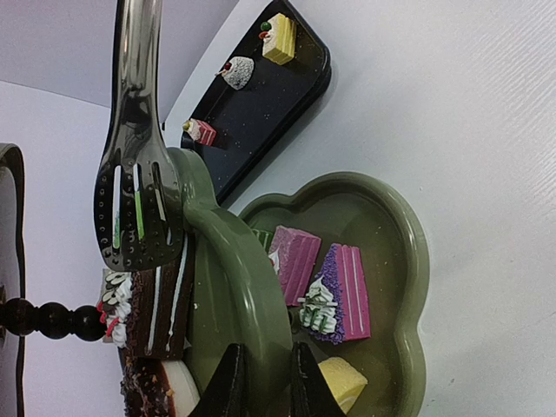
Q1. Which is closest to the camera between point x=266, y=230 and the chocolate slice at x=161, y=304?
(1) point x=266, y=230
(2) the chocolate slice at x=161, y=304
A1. 2

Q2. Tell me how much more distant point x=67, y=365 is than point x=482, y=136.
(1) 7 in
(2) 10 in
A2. 2

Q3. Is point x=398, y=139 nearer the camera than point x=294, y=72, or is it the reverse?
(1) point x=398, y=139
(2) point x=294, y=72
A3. 1

